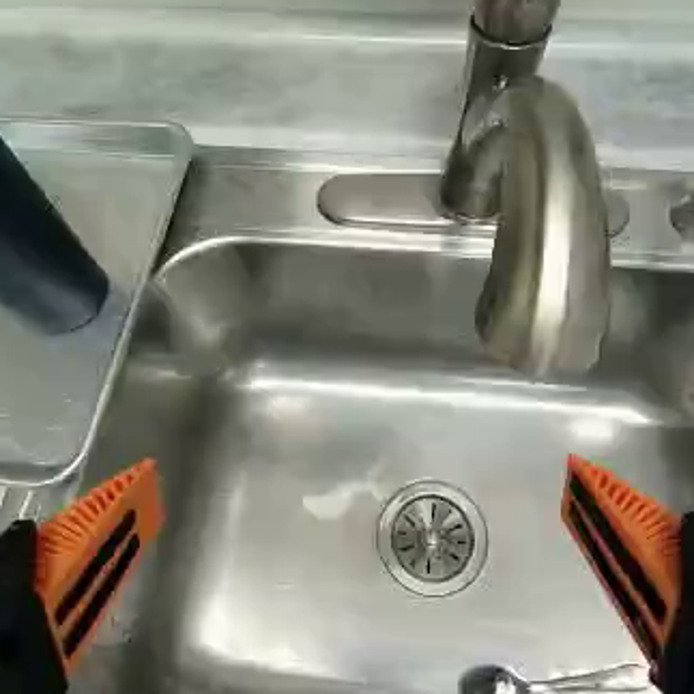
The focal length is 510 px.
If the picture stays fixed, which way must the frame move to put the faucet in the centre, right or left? right
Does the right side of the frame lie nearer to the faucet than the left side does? yes
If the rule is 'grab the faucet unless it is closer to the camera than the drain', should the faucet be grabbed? no
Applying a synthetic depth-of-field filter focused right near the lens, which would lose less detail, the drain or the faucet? the faucet
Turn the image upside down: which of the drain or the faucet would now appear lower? the faucet
